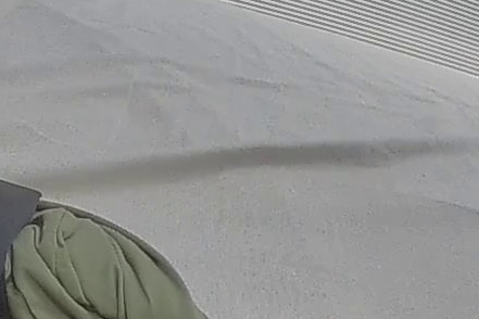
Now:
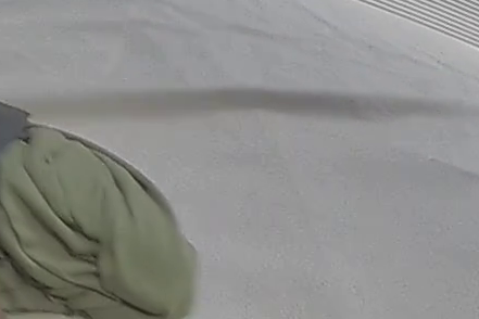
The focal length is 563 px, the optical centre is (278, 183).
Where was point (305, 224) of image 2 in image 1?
[316, 281]
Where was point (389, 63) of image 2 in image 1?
[392, 103]
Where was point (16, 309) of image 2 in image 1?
out of view
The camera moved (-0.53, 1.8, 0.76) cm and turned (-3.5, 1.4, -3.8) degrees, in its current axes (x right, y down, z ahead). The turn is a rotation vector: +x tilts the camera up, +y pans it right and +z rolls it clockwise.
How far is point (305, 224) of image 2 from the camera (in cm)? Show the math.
In image 1: (316, 281)
Lens distortion: small
With the camera's turn undone = (316, 281) rotated by (3.5, -1.4, 3.8) degrees = (297, 248)
Disparity in y = 248 − 224 = 24 px
Pixels from centre = 248 − 183 = 65 px
Depth = (focal length × move down − pixels from centre × move ahead) / disparity = (563 × 1.8 − 65 × 0.76) / 24 = (1013.4 − 49.4) / 24 = 964 / 24 = 40.2 cm
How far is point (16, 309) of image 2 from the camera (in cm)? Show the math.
In image 1: out of view, so can't triangulate
Depth ≈ 25.4 cm
